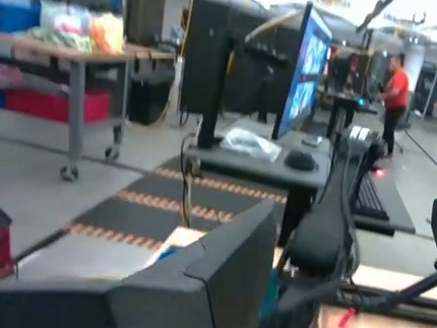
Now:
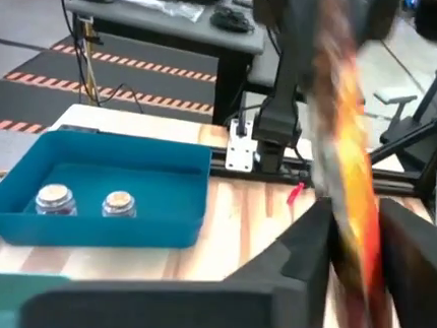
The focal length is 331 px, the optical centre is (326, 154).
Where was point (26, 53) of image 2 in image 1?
[135, 175]
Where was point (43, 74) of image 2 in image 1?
[143, 192]
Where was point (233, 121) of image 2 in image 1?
hidden
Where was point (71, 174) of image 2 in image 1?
hidden
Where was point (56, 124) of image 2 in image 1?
[166, 244]
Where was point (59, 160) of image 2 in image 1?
hidden
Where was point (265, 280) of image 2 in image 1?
on the gripper
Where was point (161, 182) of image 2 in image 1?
hidden
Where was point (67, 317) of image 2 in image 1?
on the gripper
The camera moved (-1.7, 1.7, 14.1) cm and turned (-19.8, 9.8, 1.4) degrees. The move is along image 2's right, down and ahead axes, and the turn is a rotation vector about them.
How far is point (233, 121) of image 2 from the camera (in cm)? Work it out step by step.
In image 1: hidden, so can't triangulate
Depth: about 77.9 cm
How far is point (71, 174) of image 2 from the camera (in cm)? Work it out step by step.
In image 1: hidden, so can't triangulate
Depth: about 53.8 cm
